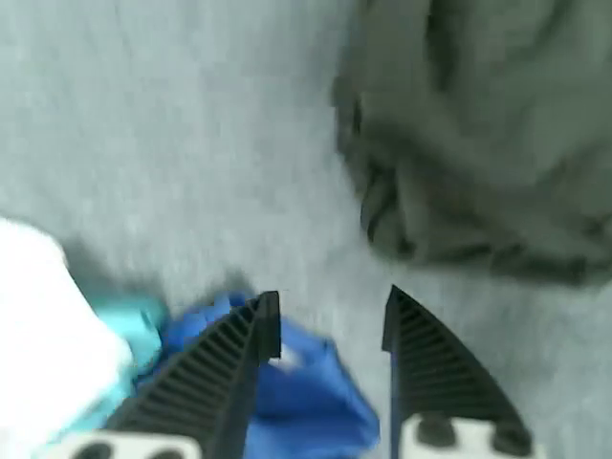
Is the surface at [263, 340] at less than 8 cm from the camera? nope
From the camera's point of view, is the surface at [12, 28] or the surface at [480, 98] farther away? the surface at [12, 28]
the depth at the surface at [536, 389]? 24.6 cm
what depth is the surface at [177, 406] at 8.6 cm
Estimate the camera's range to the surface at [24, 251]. 26.2 cm
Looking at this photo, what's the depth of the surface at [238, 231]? 25.7 cm
